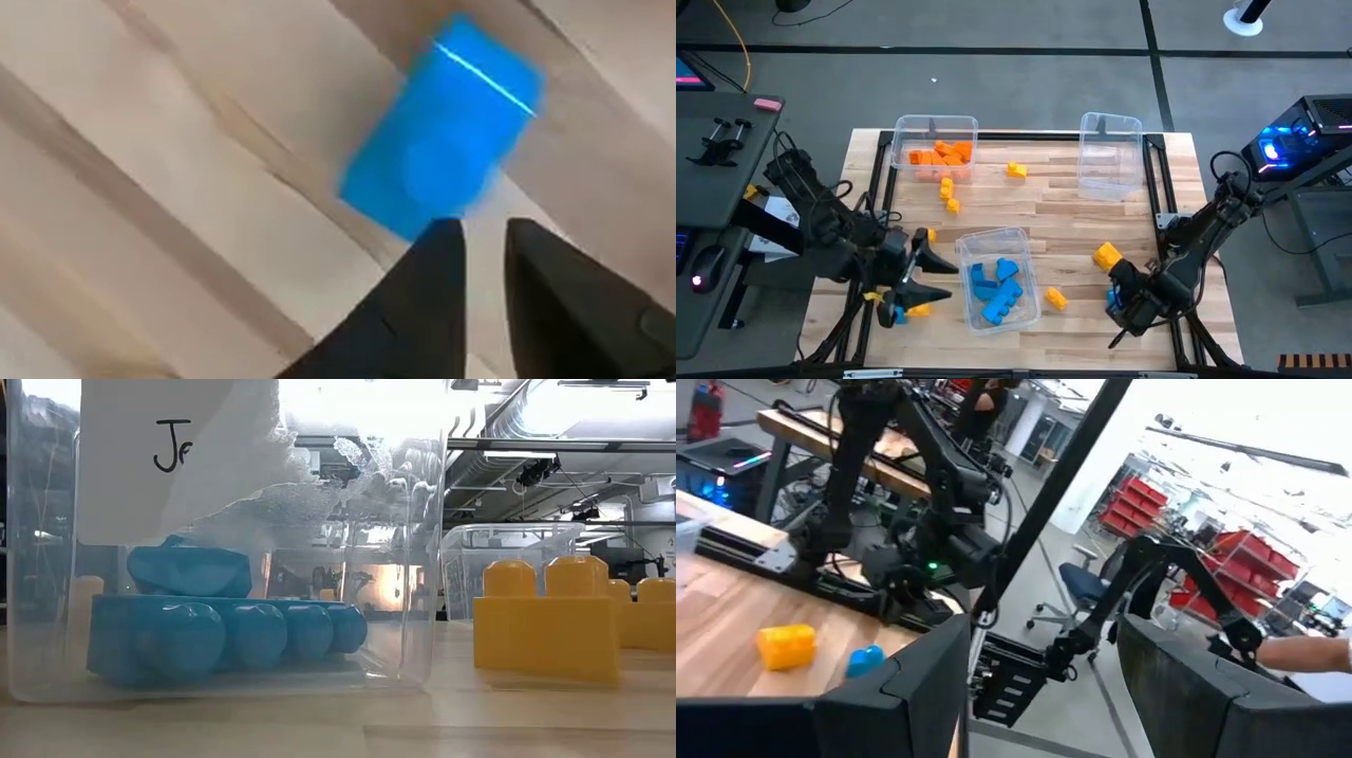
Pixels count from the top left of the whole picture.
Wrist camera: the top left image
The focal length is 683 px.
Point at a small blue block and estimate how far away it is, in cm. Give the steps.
Location: (440, 145)
Endpoints: (383, 225), (504, 47)
Span in pixels = √((504 − 383)² + (225 − 47)²) = 215 px
Physical span ≈ 6.0 cm
Depth = focal length × physical span ÷ span in pixels = 683 × 6.0 ÷ 215 = 19.1 cm
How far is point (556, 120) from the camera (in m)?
0.221
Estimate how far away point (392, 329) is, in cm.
6.8
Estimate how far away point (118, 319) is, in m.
0.236
